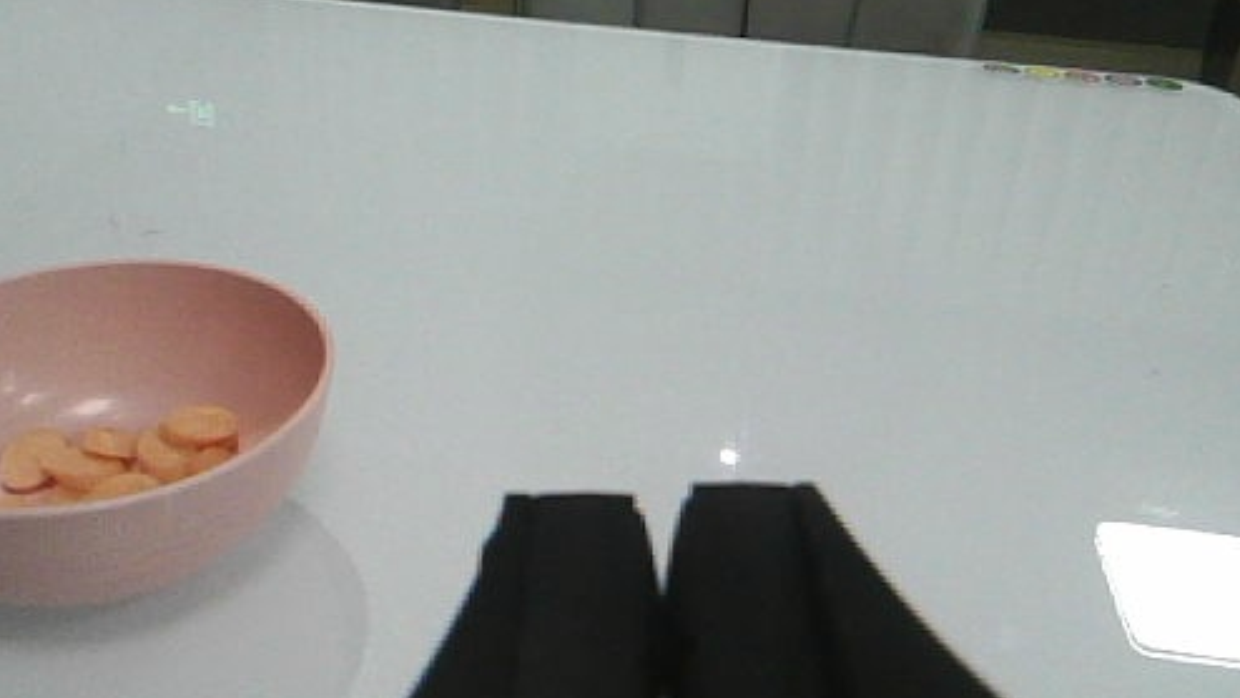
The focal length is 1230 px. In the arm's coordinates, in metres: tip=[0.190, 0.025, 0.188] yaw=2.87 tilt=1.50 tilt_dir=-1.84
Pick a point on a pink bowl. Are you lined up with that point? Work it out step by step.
Pink bowl: at (114, 342)
Going straight down, the gripper lands at: (664, 584)
Gap right in the image ~ -0.175 m
Gap up in the image ~ 0.268 m
Image right, in the arm's axes = (cos(yaw), sin(yaw)) = (cos(2.87), sin(2.87)) = (-0.963, 0.268)
Image up, in the arm's axes = (-sin(yaw), cos(yaw)) = (-0.268, -0.963)
Move = gap right * image right + gap up * image up = -0.175 * (-0.963, 0.268) + 0.268 * (-0.268, -0.963) = (0.097, -0.305) m
New position = tip + move = (0.190, 0.025) + (0.097, -0.305) = (0.287, -0.280) m
Length of the move = sqrt(0.097**2 + (-0.305)**2) = 0.320 m
Lined up (within 0.02 m)? 0.320 >= 0.02, so no
